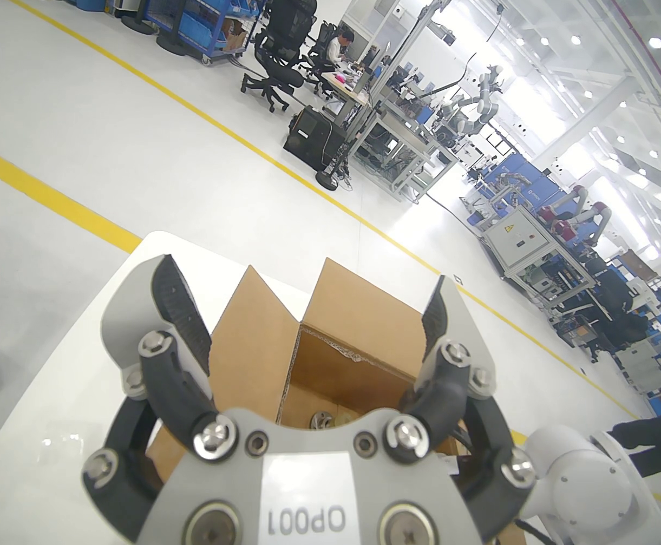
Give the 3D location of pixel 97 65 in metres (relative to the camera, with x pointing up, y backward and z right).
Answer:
(1.508, -1.594, -1.692)

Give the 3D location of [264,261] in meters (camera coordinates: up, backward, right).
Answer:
(0.067, -1.497, -0.386)

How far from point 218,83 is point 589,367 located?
22.463ft

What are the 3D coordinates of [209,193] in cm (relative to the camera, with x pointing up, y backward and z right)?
(48.8, -154.2, -75.0)

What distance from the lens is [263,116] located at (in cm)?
268.7

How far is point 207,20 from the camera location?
94.52 inches

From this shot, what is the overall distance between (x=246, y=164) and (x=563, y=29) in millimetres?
6962

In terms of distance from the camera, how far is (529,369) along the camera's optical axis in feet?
9.200

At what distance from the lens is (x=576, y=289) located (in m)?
4.155

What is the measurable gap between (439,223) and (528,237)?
55.41 inches

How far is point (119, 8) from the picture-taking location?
207.9 cm

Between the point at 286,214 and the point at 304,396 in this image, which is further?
the point at 286,214

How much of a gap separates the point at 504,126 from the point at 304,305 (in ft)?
24.505

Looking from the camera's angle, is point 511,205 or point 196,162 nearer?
point 196,162

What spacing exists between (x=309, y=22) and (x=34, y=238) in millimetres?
3221

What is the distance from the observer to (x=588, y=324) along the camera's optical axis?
419.9cm

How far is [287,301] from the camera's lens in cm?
59.8

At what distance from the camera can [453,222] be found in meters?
4.630

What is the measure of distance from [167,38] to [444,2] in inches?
125.57

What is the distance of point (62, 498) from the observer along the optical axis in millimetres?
242

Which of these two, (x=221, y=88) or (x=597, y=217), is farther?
(x=597, y=217)

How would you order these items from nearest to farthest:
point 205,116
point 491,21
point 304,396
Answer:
point 304,396, point 205,116, point 491,21

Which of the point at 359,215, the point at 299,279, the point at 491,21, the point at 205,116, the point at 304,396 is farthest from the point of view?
the point at 491,21
